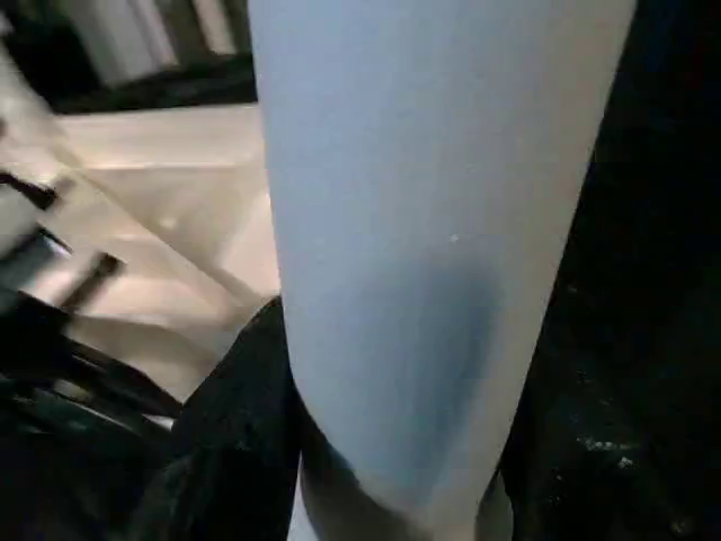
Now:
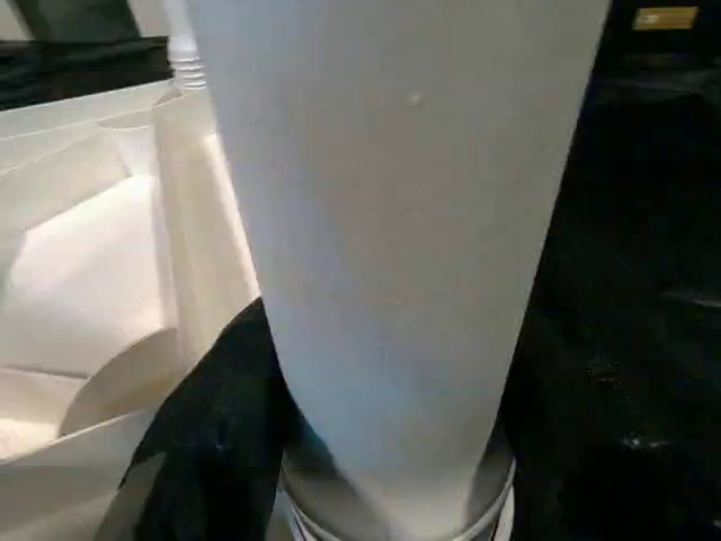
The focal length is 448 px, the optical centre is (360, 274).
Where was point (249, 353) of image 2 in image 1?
on the gripper
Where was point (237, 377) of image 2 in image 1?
on the gripper
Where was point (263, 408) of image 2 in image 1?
on the gripper
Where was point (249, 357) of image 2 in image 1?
on the gripper
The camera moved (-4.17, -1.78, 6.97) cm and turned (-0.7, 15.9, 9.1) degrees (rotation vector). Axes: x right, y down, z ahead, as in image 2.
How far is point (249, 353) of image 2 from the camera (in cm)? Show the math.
In image 1: it moves with the camera, so can't triangulate
Depth ≈ 7.0 cm
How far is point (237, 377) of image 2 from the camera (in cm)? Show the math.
In image 1: it moves with the camera, so can't triangulate
Depth ≈ 6.6 cm
